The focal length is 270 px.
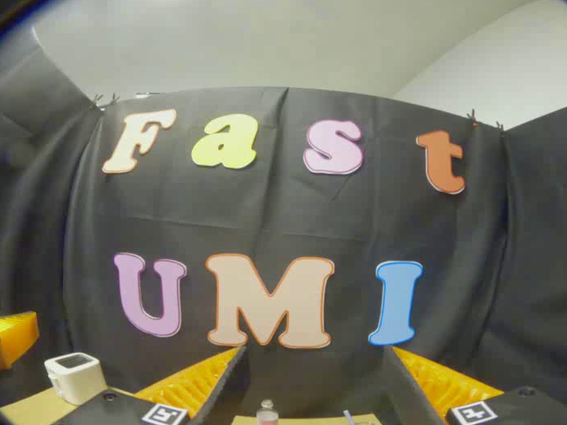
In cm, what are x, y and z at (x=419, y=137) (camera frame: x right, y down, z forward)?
(49.7, -33.7, 86.1)

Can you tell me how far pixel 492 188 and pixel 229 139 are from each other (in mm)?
992

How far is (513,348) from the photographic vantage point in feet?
1.61

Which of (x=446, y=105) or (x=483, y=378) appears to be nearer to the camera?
(x=483, y=378)

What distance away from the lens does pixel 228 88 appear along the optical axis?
924 mm

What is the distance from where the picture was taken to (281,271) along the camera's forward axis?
2.401 feet

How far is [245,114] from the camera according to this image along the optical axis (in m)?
0.89

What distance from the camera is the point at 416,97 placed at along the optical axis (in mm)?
1882

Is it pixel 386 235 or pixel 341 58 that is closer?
pixel 386 235

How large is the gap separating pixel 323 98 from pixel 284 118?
0.639 feet

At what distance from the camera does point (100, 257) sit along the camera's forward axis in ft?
2.38

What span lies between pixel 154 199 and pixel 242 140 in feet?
1.17

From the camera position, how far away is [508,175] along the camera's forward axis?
2.540ft

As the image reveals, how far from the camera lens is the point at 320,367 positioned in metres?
0.67

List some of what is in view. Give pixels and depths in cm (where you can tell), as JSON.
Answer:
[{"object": "white appliance", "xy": [74, 378]}, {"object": "small bottle", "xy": [267, 422], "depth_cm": 48.5}]

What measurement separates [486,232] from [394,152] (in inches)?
18.29

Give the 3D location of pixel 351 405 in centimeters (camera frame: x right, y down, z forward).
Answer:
(21.2, 73.9, 64.1)
